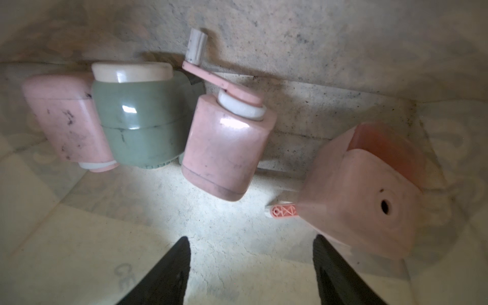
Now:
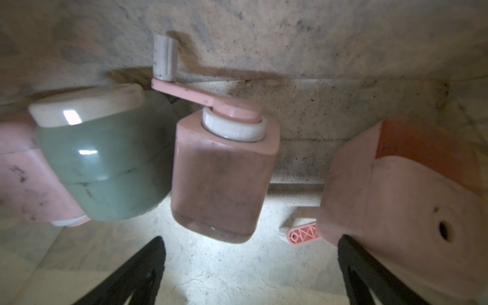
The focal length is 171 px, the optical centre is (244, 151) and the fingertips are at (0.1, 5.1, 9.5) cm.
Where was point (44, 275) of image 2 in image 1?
[64, 209]
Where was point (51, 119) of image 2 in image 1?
[107, 76]
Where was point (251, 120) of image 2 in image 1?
[255, 104]
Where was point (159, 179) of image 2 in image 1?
[175, 139]
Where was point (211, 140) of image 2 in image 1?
[223, 112]
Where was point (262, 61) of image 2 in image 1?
[268, 62]
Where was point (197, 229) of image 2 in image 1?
[200, 183]
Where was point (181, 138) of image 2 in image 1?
[200, 107]
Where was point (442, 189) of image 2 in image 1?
[389, 177]
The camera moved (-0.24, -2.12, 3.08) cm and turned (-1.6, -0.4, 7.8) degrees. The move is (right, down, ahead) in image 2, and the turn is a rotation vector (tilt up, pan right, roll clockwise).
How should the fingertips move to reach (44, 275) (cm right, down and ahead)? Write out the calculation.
Same point in image 1: (64, 209)
Lens distortion: small, but non-square pixels can throw off triangulation
Estimated depth ≈ 18.7 cm
Right of the camera ≈ -22.0 cm
Down from the camera ≈ 12.7 cm
From the fingertips = (right, down, depth) - fingertips = (-22.0, 12.7, 18.7) - (0.1, 5.1, 9.5) = (-22.1, 7.6, 9.2) cm
Between the fingers? no
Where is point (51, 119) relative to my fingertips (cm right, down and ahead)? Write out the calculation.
Same point in image 1: (107, 76)
Lens distortion: small
With the camera's turn undone = (107, 76) rotated by (1.6, 0.4, -7.8) degrees = (98, 90)
Shift in x = 98 - 51 = 47 px
Pixels from centre = 98 - 244 = -146 px
Depth = (focal length × move right - pixels from centre × move ahead) / shift = (171 × (-0.24) - (-146) × 3.08) / 47 = (-41.04 - (-449.68)) / 47 = 408.64 / 47 = 8.7 cm
Right of the camera = (x - centre x) × depth / focal length = (51 - 244) × 8.7 / 171 = -9.8 cm
Down from the camera = (y - centre y) × depth / focal length = (119 - 151) × 8.7 / 171 = -1.6 cm
From the fingertips = (right, down, depth) - fingertips = (-9.8, -1.6, 8.7) - (0.1, 5.1, 9.5) = (-9.9, -6.7, -0.8) cm
Between the fingers? no
